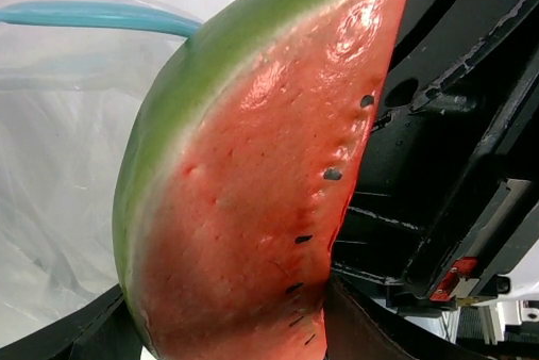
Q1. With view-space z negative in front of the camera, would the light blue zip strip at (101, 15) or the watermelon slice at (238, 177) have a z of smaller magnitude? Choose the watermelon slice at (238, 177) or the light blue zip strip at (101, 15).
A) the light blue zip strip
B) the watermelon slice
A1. B

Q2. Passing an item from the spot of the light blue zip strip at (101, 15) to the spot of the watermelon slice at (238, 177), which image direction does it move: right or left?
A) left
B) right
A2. B

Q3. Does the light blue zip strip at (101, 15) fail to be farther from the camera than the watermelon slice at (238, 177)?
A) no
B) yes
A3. A

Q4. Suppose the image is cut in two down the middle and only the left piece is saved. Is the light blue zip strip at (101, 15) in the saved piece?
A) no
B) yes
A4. B

